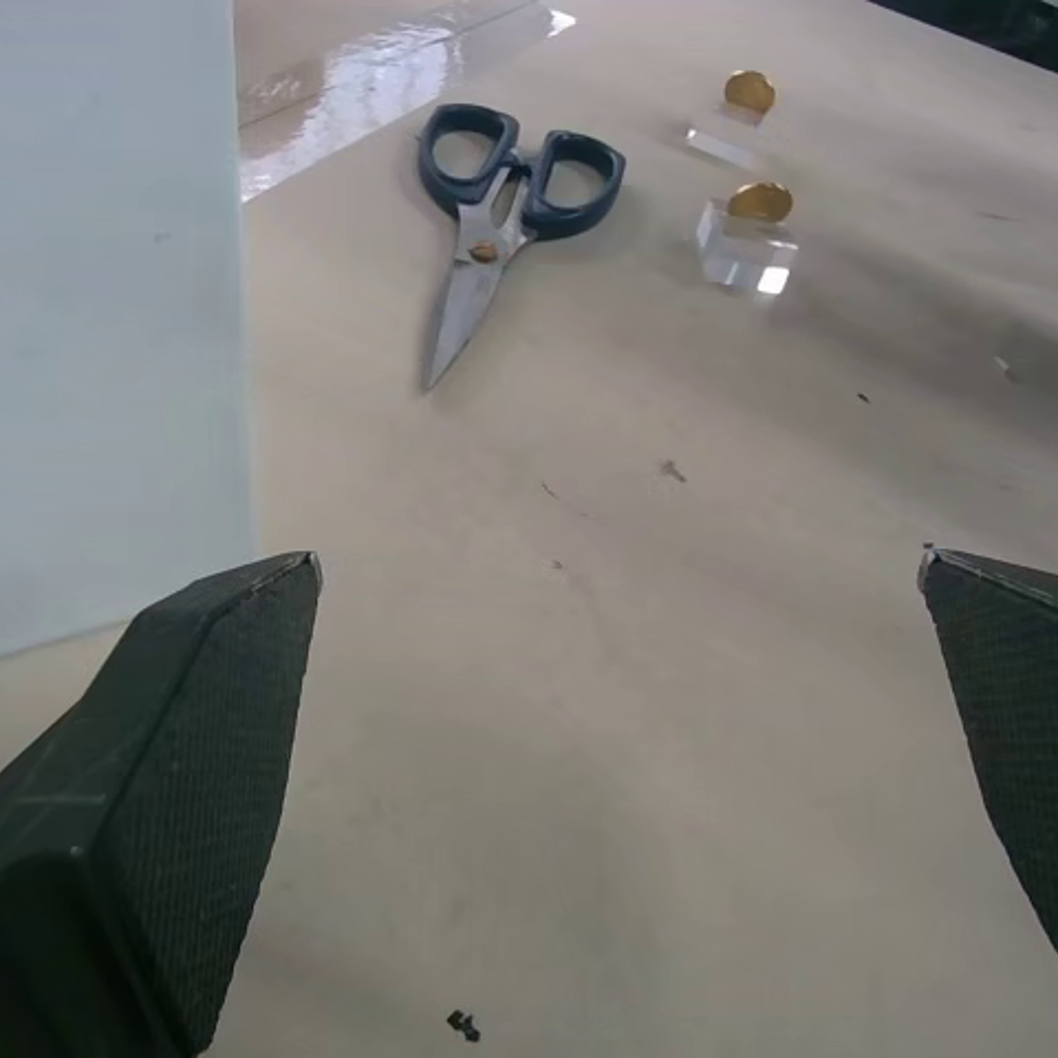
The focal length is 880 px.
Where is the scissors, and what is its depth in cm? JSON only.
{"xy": [486, 247], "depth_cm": 28.5}
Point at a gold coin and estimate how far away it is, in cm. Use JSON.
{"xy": [759, 199], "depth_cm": 31.0}
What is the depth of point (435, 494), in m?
0.207
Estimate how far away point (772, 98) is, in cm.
38.9
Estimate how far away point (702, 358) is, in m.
0.277
